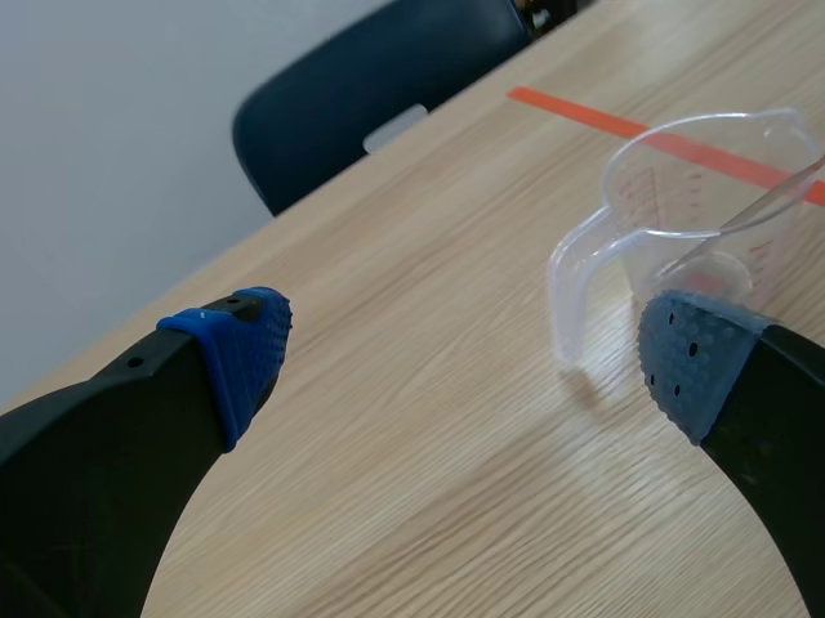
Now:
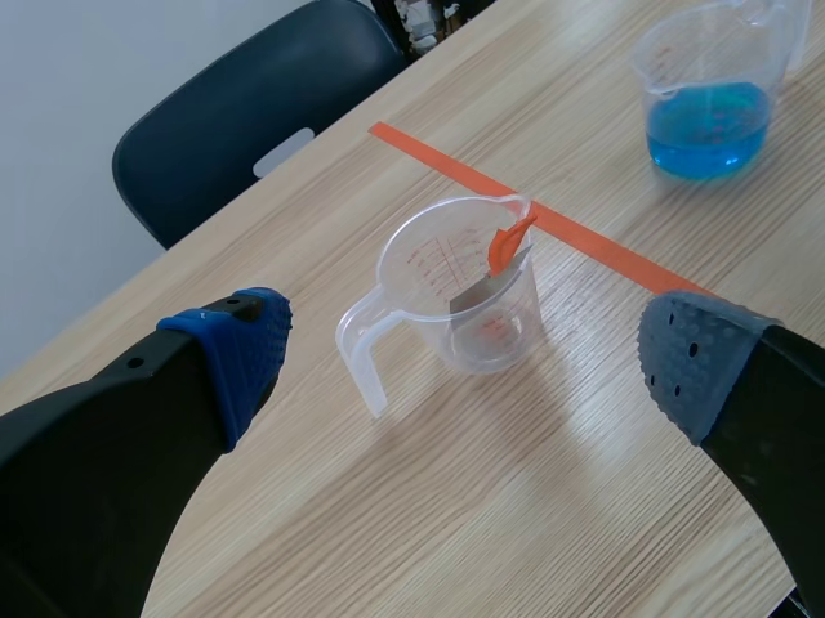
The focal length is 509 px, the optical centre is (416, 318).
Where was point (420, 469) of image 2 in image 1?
[632, 428]
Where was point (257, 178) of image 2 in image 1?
[366, 152]
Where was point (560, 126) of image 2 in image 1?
[746, 80]
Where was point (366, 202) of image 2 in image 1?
[516, 160]
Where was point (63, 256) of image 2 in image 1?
[161, 230]
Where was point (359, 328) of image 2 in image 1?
[580, 254]
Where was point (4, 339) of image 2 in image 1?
[102, 305]
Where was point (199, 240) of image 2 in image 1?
[322, 200]
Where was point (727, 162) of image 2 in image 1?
out of view
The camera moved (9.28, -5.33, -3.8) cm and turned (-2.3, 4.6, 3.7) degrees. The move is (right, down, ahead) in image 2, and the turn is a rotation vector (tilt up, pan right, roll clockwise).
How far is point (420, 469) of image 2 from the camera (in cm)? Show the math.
Match in image 1: (632, 428)
Lens distortion: small
Corrected for the turn = (632, 428) rotated by (2.3, -4.6, -3.7) degrees = (590, 392)
Disparity in x = 590 − 420 = 170 px
Pixels from centre = 590 − 416 = 174 px
Depth = (focal length × move right − pixels from centre × move ahead) / disparity = (509 × 9.28 − 174 × (-3.8)) / 170 = (4723.52 − (-661.2)) / 170 = 5384.72 / 170 = 31.7 cm
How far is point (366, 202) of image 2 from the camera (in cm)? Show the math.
Match in image 1: (516, 160)
Lens distortion: small
Corrected for the turn = (516, 160) rotated by (2.3, -4.6, -3.7) degrees = (464, 134)
Disparity in x = 464 − 366 = 98 px
Pixels from centre = 464 − 416 = 48 px
Depth = (focal length × move right − pixels from centre × move ahead) / disparity = (509 × 9.28 − 48 × (-3.8)) / 98 = (4723.52 − (-182.4)) / 98 = 4905.92 / 98 = 50.1 cm
